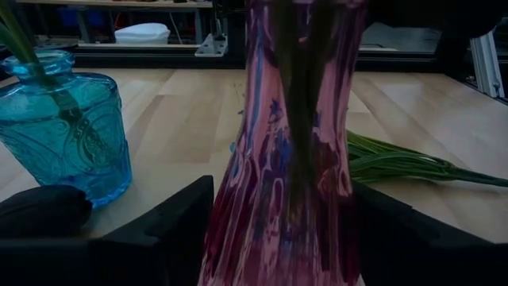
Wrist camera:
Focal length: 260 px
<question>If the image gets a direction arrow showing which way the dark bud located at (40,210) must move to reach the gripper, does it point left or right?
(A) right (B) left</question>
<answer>A</answer>
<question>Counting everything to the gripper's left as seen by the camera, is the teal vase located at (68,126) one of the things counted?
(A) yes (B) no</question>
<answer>A</answer>
